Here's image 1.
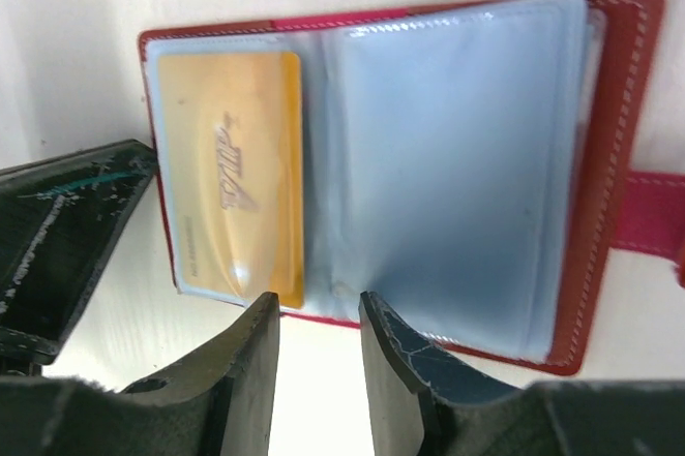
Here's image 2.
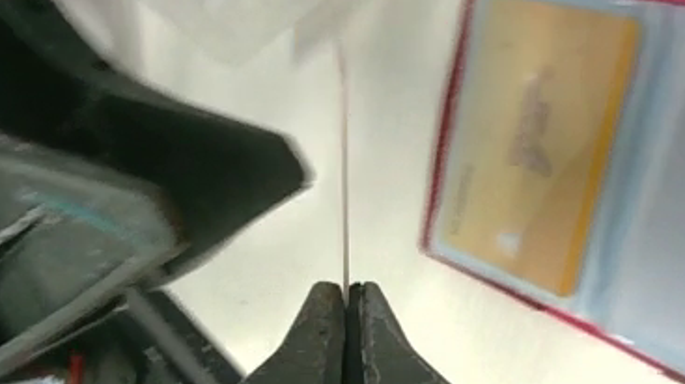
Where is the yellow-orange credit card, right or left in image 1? Left
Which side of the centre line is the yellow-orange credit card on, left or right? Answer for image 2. Right
